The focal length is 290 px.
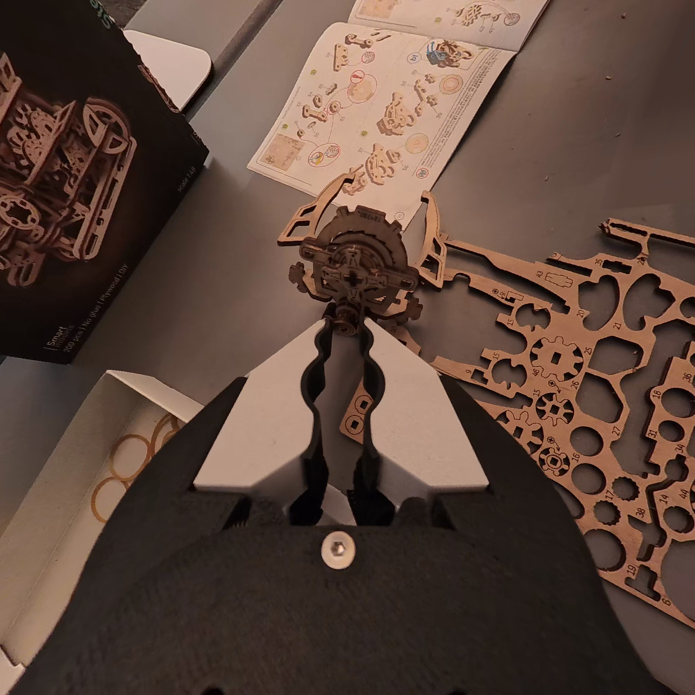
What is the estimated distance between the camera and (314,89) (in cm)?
22.5

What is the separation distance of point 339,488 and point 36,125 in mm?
248

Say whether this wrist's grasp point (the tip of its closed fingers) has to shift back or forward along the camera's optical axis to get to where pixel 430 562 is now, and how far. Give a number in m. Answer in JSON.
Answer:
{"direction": "back", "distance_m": 0.104}

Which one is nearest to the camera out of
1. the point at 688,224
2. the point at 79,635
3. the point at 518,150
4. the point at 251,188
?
the point at 79,635

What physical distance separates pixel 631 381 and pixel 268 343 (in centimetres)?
19.5

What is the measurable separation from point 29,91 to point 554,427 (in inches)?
12.02

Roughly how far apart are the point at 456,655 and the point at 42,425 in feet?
0.961

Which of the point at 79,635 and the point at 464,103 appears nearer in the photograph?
the point at 79,635

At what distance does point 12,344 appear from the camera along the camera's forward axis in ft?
0.605

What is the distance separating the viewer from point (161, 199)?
0.222 m

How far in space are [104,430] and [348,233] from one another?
19.4cm

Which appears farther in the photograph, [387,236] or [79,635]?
[387,236]

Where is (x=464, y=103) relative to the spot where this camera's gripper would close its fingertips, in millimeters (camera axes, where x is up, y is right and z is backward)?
(146, 78, -39)

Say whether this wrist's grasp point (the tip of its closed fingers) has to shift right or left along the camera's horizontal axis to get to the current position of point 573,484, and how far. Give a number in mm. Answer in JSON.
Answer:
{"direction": "right", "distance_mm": 104}

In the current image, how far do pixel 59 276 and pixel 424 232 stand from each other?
0.775ft

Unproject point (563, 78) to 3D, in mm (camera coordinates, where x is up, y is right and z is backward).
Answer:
(172, 138, -187)

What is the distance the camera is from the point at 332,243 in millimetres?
124

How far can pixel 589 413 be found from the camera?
0.141m

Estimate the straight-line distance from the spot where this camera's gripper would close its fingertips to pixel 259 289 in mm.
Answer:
80

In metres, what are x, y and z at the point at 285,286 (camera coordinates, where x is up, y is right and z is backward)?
(0.041, -0.041, -0.196)

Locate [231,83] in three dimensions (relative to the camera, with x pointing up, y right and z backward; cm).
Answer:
(23.3, -10.2, -25.7)

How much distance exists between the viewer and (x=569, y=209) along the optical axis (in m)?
0.167

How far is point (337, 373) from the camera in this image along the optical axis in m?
0.174

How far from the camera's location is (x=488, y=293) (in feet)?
0.529

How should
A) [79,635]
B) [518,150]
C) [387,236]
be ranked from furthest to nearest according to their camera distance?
1. [518,150]
2. [387,236]
3. [79,635]

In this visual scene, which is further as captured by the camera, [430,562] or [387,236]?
[387,236]

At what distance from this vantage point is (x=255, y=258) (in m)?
0.207
